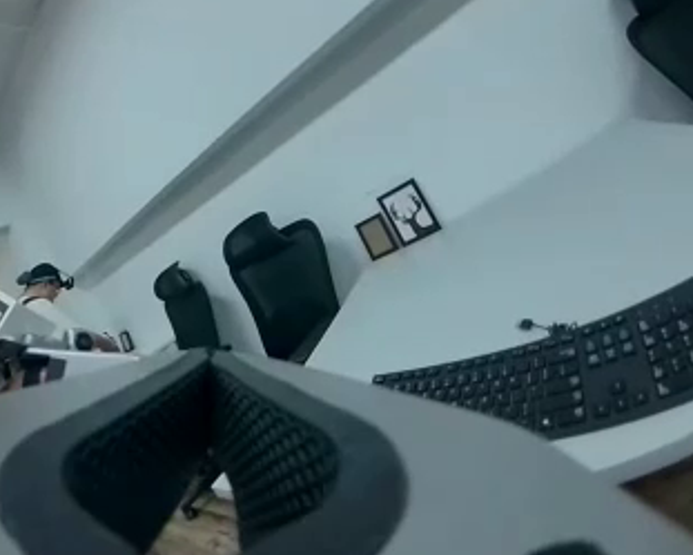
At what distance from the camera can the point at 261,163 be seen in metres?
1.258

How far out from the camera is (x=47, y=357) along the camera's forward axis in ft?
0.594

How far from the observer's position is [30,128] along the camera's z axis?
1384 mm

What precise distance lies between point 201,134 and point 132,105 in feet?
1.403

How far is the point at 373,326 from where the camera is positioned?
803 mm

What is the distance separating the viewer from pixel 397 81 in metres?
1.015

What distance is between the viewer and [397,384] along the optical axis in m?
0.499

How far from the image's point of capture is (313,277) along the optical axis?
1214 mm

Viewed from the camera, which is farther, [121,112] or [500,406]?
[121,112]

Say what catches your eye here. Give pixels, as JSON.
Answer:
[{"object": "keyboard", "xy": [564, 366]}]

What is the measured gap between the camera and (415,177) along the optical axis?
1141 millimetres

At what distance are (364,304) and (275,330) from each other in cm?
55.9

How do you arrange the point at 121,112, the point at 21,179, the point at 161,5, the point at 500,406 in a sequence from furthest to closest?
the point at 21,179
the point at 121,112
the point at 161,5
the point at 500,406

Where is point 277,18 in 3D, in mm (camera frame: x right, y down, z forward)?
(-172, -823, 868)

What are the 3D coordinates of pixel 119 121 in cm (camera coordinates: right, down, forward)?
(-102.6, -70.0, 118.9)

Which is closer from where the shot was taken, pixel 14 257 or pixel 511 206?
pixel 511 206

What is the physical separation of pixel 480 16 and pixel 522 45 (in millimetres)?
155

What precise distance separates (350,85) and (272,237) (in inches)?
23.54
